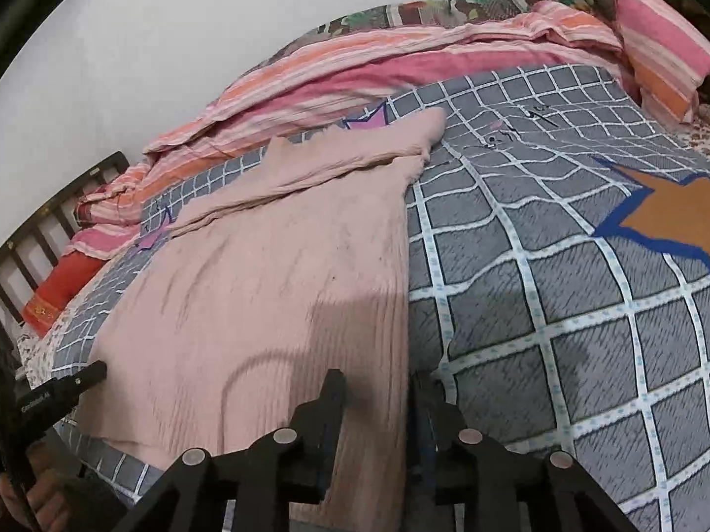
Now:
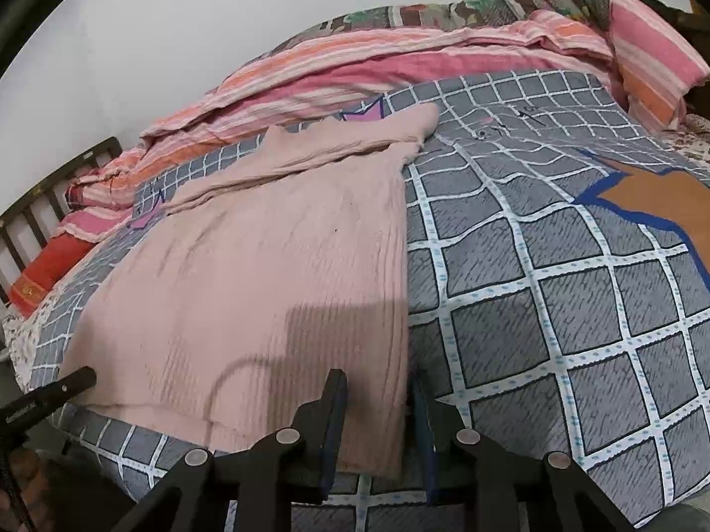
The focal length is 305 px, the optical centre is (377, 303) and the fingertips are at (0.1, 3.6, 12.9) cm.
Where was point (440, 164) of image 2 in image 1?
[446, 184]
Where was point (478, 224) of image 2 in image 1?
[485, 267]
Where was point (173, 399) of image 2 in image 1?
[182, 442]
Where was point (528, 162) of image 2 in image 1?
[543, 178]
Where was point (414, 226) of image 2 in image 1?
[417, 267]
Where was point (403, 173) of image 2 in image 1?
[406, 197]
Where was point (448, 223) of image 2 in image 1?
[454, 263]
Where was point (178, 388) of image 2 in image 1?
[187, 432]
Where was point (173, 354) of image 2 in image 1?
[180, 394]
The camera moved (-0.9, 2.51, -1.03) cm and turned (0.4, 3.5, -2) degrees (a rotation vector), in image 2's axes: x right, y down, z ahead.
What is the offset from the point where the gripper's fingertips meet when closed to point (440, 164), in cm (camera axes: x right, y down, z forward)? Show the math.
Match in image 1: (446, 184)
Lens distortion: too large to triangulate
Estimated depth ≈ 20.5 cm
Right of the camera ≈ 4.6 cm
Down from the camera ≈ -10.2 cm
From the fingertips = (right, down, depth) − fingertips = (4.6, -10.2, 20.5) − (0.1, 3.6, 12.9) = (4.5, -13.8, 7.6) cm
Between the fingers? no
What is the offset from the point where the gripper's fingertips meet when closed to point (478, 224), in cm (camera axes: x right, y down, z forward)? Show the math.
Match in image 1: (485, 267)
Lens distortion: too large to triangulate
Estimated depth ≈ 14.2 cm
Right of the camera ≈ 5.0 cm
Down from the camera ≈ -3.9 cm
From the fingertips = (right, down, depth) − fingertips = (5.0, -3.9, 14.2) − (0.1, 3.6, 12.9) = (4.9, -7.5, 1.3) cm
Between the fingers? no
